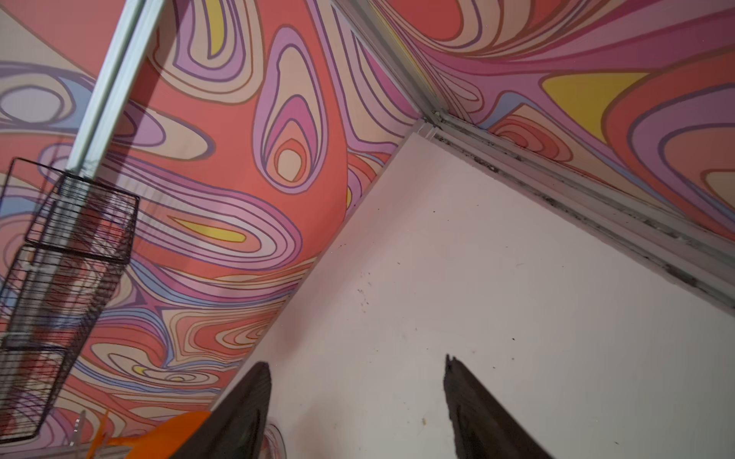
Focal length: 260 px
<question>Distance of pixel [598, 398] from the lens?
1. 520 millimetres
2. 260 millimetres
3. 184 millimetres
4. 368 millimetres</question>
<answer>2</answer>
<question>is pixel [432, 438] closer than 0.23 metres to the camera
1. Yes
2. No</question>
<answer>2</answer>
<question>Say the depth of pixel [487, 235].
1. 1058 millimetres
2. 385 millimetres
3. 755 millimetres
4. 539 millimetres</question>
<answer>2</answer>
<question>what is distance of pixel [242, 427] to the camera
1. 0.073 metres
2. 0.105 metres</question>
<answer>1</answer>
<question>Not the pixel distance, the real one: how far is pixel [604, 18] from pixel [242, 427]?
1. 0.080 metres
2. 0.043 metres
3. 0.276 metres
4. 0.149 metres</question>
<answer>3</answer>
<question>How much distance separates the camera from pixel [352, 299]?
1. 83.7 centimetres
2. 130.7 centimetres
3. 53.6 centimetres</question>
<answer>3</answer>
